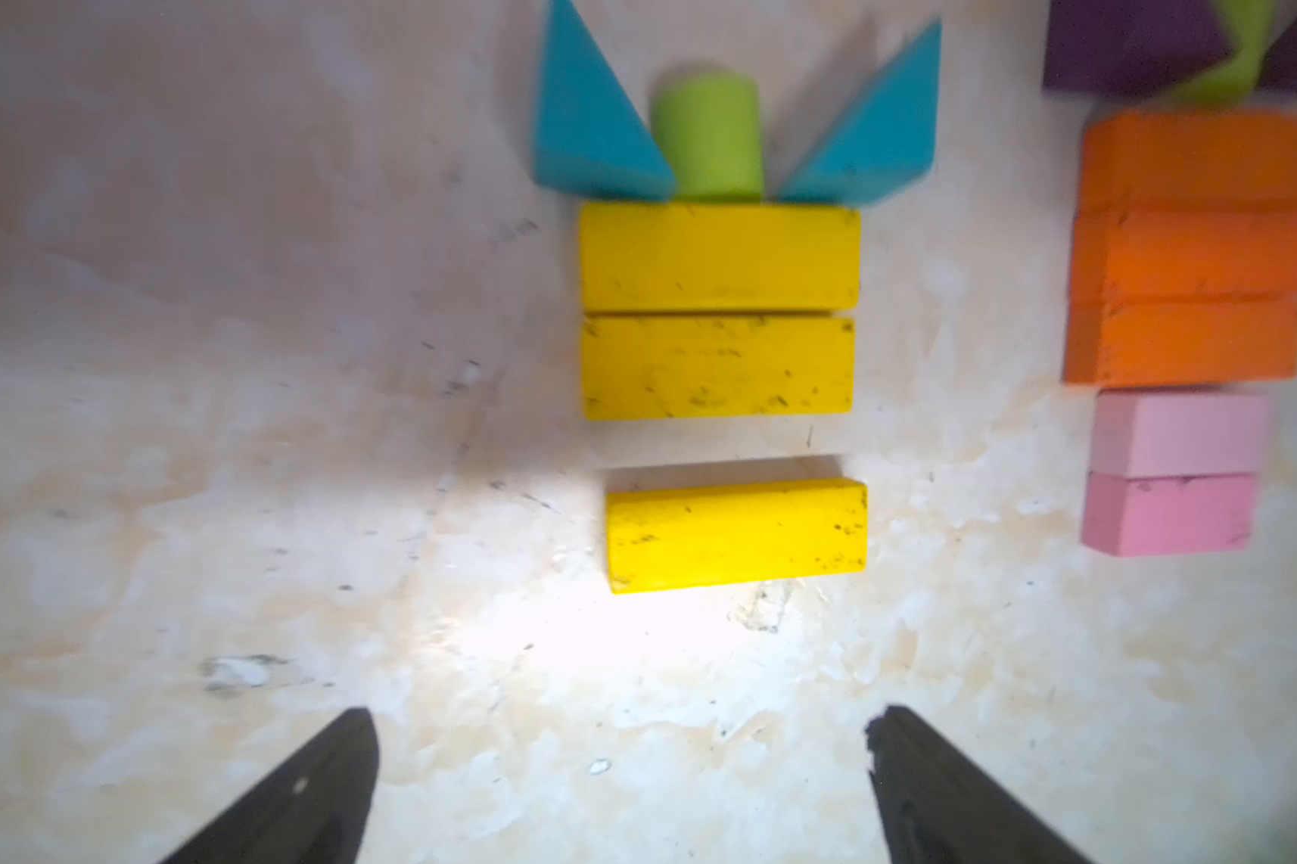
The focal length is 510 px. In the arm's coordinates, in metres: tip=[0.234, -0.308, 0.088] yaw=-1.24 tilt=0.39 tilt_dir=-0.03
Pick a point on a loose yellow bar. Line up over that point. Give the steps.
Loose yellow bar: at (737, 534)
Spot straight below the gripper: (587, 574)
Offset right in the image ≈ 0.049 m
Offset up in the image ≈ 0.015 m
Image right, in the arm's axes = (cos(yaw), sin(yaw)) = (cos(-1.24), sin(-1.24)) = (0.325, -0.946)
Image up, in the arm's axes = (-sin(yaw), cos(yaw)) = (0.946, 0.325)
Move = offset right × image right + offset up × image up = 0.049 × (0.325, -0.946) + 0.015 × (0.946, 0.325) = (0.030, -0.041) m
Goal = tip + move = (0.234, -0.308) + (0.030, -0.041) = (0.264, -0.349) m
Length of the move = √(0.030² + (-0.041)²) = 0.051 m
Lined up before moving (within 0.02 m)? 0.051 ≥ 0.02, so no
